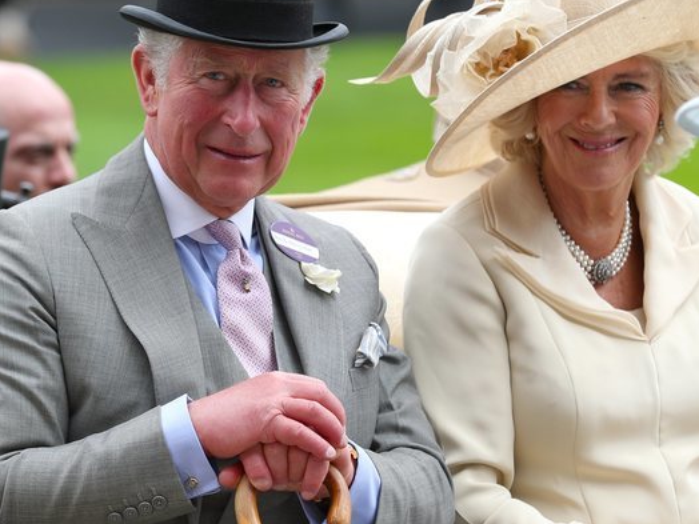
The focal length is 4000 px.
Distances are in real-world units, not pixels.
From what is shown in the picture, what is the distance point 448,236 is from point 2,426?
923 millimetres

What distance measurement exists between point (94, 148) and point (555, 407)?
12.5 m

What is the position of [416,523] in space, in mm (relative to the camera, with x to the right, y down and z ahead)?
(80, 312, 4768)

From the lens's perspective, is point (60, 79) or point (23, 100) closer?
point (23, 100)

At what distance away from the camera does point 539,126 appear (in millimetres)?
5235

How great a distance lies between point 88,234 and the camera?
4.75 metres

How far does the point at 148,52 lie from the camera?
483 centimetres

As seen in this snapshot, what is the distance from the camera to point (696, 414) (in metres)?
5.21

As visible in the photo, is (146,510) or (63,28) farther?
(63,28)

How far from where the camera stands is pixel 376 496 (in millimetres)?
4710

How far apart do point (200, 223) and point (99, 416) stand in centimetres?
34

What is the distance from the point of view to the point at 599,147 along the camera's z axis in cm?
513

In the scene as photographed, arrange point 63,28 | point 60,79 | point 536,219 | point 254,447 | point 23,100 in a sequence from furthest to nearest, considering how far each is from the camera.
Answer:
point 63,28
point 60,79
point 23,100
point 536,219
point 254,447

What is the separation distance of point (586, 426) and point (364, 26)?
1973 centimetres

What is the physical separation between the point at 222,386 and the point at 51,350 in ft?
0.81

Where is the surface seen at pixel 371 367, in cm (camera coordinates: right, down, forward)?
(3, 13, 498)

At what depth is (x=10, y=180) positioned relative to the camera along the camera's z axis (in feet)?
25.1

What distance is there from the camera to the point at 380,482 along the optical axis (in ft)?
15.5

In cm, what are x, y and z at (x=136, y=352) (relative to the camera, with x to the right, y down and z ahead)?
(-25, 11, 464)

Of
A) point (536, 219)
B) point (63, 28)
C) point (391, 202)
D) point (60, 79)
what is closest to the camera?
point (536, 219)

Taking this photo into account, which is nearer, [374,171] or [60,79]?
[374,171]

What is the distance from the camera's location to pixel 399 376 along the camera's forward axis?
5062 mm

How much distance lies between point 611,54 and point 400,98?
1683 centimetres
